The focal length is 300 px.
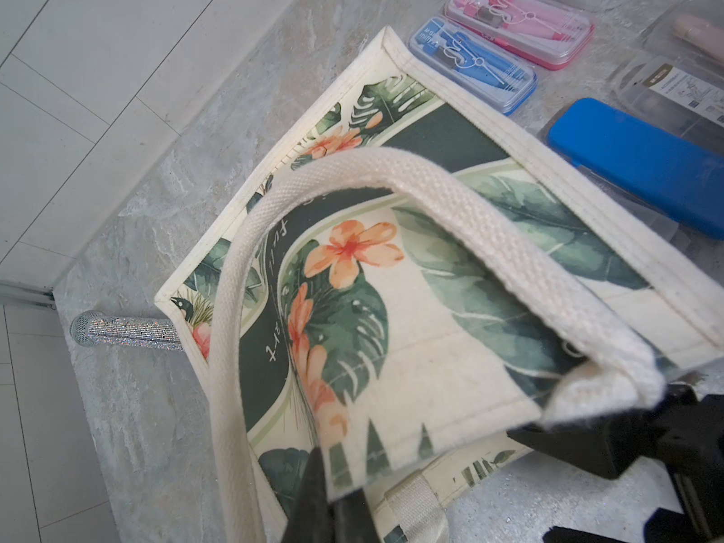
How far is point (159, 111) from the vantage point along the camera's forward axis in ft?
1.54

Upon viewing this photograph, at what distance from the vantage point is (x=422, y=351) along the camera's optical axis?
0.08 m

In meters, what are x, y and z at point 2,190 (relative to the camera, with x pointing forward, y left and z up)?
(0.392, 0.521, 0.112)

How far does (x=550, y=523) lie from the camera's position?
0.820ft

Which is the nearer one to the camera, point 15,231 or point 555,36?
point 555,36

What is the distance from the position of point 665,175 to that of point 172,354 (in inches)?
21.76

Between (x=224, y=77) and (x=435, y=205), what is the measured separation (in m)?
0.54

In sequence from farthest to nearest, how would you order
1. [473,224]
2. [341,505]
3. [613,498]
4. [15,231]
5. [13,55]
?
[15,231]
[13,55]
[613,498]
[473,224]
[341,505]

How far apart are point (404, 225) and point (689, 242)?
308mm

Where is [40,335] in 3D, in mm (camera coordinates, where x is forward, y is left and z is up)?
(467, 558, -104)

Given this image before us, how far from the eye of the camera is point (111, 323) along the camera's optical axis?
37.9 centimetres

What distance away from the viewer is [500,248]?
3.19 inches

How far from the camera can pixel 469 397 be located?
7.1cm

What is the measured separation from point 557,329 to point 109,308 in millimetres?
578

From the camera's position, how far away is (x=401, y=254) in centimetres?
9.5

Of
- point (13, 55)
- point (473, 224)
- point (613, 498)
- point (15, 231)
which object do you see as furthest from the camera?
point (15, 231)

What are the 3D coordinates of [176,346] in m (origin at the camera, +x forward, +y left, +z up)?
(0.373, 0.245, -0.093)

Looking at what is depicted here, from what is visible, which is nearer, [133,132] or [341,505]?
[341,505]

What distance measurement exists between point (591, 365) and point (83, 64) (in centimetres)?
58.7

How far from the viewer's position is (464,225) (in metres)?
0.09

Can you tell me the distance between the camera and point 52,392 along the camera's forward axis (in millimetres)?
429

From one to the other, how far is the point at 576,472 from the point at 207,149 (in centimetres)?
56.4
